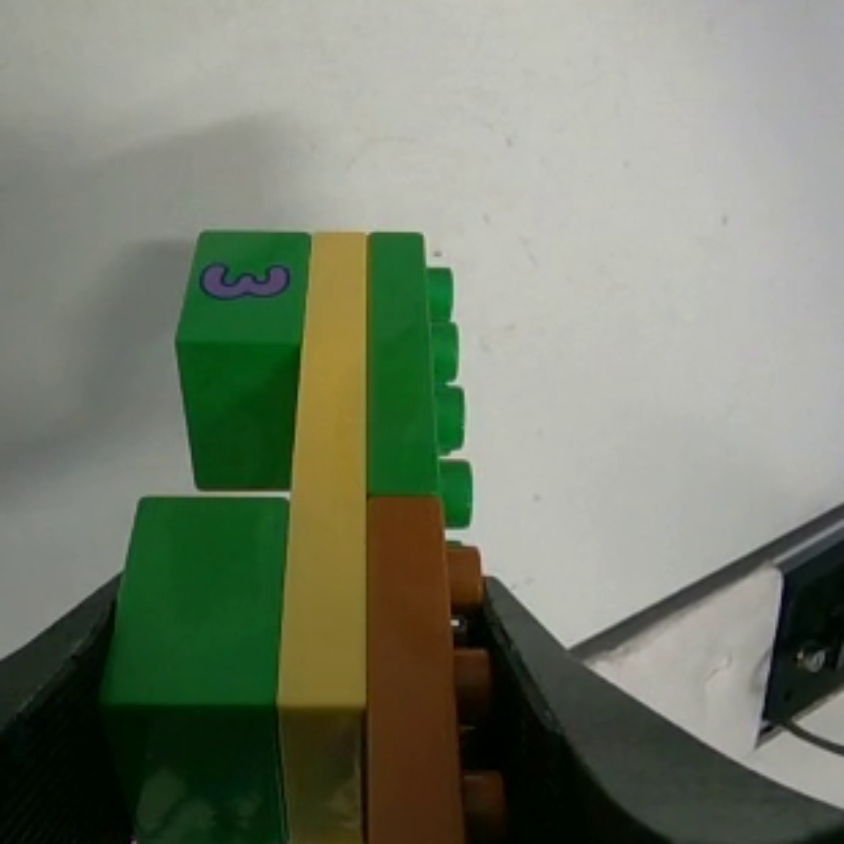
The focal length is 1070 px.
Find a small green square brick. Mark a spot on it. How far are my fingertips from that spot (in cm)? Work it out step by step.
Where the fingertips would meet: pixel (308, 587), depth ~ 14.9 cm
Small green square brick: pixel (187, 692), depth ~ 10.8 cm
Forward = object depth - fingertip depth = 10.8 - 14.9 = -4.1 cm
Right of the fingertips ~ -1.1 cm
Down from the fingertips ~ 0.6 cm
Straight-line distance = sqrt(forward**2 + right**2 + down**2) = sqrt((-4.1)**2 + (-1.1)**2 + 0.6**2) = 4.3 cm
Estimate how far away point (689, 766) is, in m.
0.082
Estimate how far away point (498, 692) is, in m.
0.111
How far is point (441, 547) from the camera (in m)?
0.122
